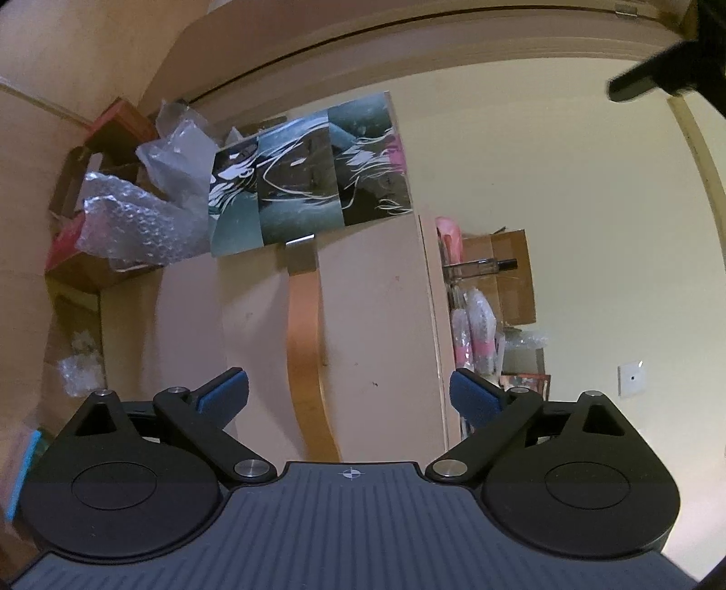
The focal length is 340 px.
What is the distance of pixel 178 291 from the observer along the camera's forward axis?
1.890ft

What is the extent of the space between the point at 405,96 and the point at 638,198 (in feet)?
2.353

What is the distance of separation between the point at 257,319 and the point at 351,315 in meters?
0.069

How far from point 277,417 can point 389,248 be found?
137mm

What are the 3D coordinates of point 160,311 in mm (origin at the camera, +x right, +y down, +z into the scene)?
(-384, 37, 589)

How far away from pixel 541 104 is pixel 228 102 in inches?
34.53

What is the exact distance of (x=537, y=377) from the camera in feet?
2.359

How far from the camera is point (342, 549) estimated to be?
3.8 centimetres

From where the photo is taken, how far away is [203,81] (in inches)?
29.19

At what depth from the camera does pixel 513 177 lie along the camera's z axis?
2.587ft

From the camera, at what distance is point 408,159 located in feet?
2.856

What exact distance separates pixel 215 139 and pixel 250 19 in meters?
0.570

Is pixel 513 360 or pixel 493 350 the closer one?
pixel 493 350

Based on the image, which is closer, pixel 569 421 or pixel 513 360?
pixel 569 421

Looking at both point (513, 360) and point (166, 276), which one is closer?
point (166, 276)

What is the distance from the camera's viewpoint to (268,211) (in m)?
0.224

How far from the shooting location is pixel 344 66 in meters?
0.647

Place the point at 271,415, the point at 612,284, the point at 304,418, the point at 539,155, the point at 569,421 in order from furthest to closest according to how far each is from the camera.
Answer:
the point at 539,155
the point at 612,284
the point at 271,415
the point at 304,418
the point at 569,421

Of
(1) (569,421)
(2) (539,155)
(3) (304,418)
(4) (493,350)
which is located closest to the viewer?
(1) (569,421)

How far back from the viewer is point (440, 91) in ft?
2.454

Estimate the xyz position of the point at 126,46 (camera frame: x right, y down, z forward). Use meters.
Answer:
(-0.861, -0.928, 0.789)

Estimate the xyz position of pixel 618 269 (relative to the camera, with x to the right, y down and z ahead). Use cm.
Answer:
(69.3, -6.0, 68.9)

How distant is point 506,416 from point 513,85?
3.083 ft
